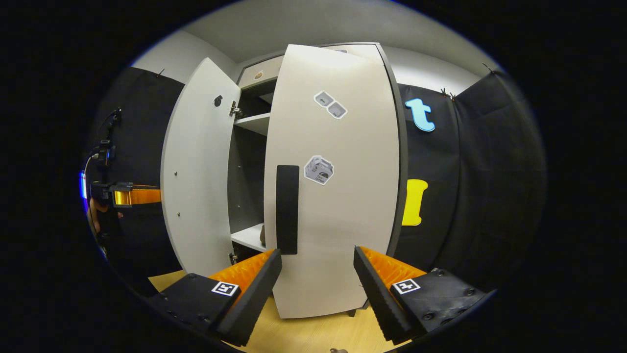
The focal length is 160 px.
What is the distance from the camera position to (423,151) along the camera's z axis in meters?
0.832

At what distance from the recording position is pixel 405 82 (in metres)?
0.869

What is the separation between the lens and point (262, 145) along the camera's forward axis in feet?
2.150

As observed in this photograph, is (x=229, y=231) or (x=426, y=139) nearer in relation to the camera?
(x=229, y=231)

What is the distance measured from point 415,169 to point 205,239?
114.2 cm

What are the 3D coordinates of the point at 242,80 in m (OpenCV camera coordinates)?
(-0.295, -0.461, 0.460)

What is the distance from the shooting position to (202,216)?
36.1cm

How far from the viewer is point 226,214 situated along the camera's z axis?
453 millimetres

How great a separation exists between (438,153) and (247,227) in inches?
47.25

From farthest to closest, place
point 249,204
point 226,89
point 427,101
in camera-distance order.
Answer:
1. point 427,101
2. point 249,204
3. point 226,89

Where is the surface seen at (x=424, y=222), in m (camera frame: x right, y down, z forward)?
(0.749, 0.323, 0.838)

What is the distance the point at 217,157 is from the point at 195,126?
137 mm

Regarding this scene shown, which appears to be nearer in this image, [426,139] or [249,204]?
[249,204]

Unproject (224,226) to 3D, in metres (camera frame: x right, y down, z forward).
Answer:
(-0.301, 0.175, 0.438)

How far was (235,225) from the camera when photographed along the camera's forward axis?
50.2 centimetres

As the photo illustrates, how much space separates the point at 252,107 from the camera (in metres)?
0.544

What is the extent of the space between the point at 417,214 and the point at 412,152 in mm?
466

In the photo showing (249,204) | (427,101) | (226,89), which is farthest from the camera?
(427,101)

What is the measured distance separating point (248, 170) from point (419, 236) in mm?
1135

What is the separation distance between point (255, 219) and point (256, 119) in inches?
17.88

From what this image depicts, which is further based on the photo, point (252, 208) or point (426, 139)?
point (426, 139)

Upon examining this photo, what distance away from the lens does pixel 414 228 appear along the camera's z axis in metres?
0.863

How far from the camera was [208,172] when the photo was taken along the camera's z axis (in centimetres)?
38.7
